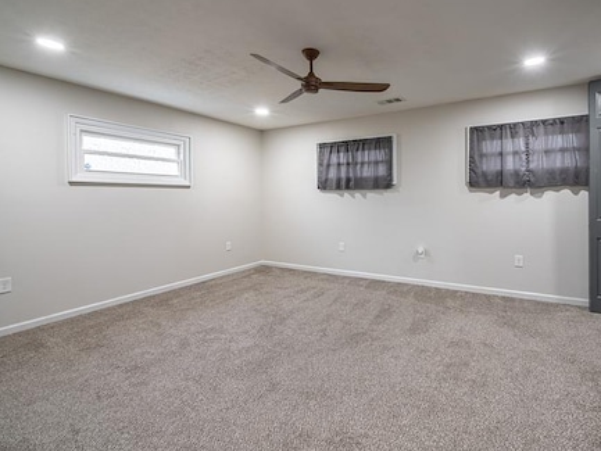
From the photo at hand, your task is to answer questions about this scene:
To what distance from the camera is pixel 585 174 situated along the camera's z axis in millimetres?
2809

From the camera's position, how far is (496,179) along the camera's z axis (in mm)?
3361

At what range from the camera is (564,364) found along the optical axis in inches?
80.3

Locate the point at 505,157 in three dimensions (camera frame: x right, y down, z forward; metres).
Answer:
(2.40, -0.79, 3.29)

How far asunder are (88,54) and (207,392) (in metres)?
2.77

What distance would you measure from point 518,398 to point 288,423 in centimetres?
133

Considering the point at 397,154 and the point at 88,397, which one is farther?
the point at 397,154

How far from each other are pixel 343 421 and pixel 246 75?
2.91 meters

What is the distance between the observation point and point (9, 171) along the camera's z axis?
133 inches

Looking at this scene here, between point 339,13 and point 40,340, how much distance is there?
3.57 metres

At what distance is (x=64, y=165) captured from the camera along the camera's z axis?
367 cm

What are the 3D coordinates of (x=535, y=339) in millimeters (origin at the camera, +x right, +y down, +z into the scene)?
(1954, 935, 2421)

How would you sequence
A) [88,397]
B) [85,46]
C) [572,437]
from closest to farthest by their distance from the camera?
[572,437] → [88,397] → [85,46]

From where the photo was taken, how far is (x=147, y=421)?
6.56ft

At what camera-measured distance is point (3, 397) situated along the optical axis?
7.86ft

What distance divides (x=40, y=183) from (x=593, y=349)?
199 inches

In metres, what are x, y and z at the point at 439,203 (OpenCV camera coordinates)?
(1.83, -0.30, 3.86)

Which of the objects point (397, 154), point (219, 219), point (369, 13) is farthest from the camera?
point (219, 219)

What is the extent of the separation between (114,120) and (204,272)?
225cm

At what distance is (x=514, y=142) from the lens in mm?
3224

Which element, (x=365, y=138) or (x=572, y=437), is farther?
(x=365, y=138)

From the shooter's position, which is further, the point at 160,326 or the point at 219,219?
the point at 219,219

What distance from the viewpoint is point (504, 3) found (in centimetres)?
167
